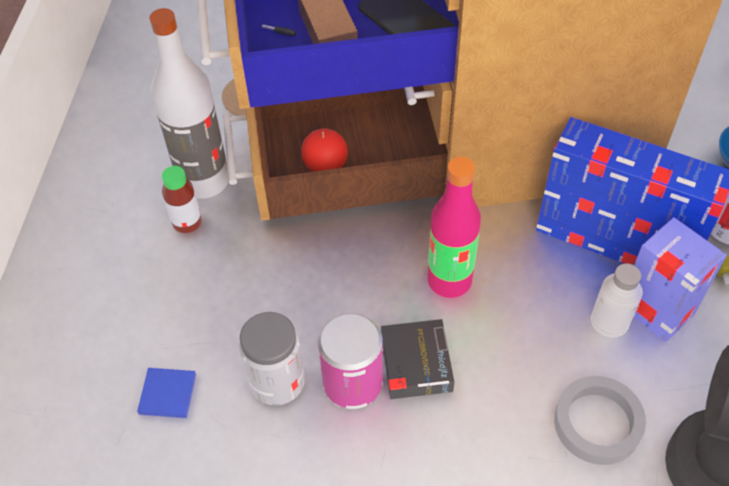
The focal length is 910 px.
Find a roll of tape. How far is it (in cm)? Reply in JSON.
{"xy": [613, 394], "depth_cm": 110.0}
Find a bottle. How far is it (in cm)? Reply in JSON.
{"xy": [187, 111], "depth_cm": 116.2}
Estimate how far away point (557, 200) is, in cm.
119.2
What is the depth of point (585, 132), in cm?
113.4
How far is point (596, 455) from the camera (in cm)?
104.6
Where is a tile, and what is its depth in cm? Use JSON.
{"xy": [166, 392], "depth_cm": 111.9}
